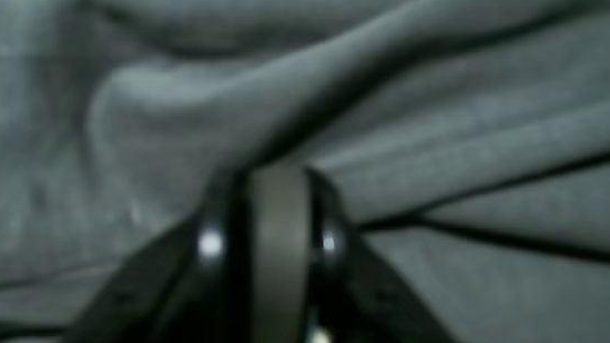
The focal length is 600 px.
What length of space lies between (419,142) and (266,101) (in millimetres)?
32

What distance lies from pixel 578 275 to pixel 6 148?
0.124 m

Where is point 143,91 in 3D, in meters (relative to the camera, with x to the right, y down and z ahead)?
(-0.035, -0.017, 0.131)

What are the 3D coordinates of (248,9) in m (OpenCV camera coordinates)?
(-0.012, -0.034, 0.131)

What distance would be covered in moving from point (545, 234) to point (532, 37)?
39 millimetres

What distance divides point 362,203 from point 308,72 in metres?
0.028

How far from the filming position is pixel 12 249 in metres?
0.125

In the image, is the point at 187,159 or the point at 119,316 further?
the point at 187,159

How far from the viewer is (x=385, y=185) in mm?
125

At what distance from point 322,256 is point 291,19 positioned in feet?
0.188

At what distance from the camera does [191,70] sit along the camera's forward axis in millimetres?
135

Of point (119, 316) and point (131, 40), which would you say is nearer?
point (119, 316)

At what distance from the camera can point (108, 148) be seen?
13.1cm

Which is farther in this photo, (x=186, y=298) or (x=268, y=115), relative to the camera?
(x=268, y=115)

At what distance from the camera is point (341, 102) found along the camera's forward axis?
12.7 centimetres

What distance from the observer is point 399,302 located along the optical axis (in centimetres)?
8.7

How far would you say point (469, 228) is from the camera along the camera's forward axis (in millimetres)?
125

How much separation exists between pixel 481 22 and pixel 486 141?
0.90 inches

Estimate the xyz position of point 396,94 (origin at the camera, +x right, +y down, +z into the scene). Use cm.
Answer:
(1.8, -1.5, 12.8)

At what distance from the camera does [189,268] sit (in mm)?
94

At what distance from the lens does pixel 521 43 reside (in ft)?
0.418
